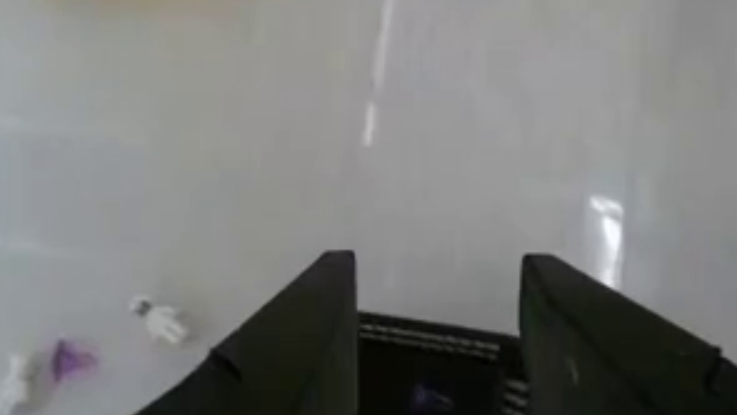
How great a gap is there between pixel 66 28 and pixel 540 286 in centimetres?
46.6

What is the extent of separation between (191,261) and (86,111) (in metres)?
0.115

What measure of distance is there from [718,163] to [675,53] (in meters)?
0.066

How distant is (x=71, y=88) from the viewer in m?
0.490

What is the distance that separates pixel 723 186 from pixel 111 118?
352 mm

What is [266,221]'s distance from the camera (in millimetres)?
462

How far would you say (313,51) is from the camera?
0.475 m

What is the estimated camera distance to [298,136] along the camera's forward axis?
46.8 cm

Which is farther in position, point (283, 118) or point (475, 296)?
point (283, 118)

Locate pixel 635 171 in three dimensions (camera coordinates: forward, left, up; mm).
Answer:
(442, -146, 20)

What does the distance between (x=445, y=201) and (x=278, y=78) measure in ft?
0.402

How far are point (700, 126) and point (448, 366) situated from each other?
7.49 inches

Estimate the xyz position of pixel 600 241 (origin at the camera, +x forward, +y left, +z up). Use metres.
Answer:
(0.439, -0.125, -0.018)

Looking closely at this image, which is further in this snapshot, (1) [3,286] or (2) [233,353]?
(1) [3,286]

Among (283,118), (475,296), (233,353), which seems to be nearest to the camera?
(233,353)

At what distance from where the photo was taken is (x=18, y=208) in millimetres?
481

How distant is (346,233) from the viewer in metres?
0.456

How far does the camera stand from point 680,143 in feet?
1.450

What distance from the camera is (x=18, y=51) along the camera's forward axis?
0.498m

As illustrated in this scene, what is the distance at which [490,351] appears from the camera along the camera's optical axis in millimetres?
399

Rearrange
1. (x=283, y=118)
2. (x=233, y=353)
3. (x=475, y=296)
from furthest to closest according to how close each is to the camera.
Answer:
(x=283, y=118) → (x=475, y=296) → (x=233, y=353)

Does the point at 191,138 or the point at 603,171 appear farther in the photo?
the point at 191,138

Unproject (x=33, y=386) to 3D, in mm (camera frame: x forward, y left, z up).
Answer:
(463, 189, -100)
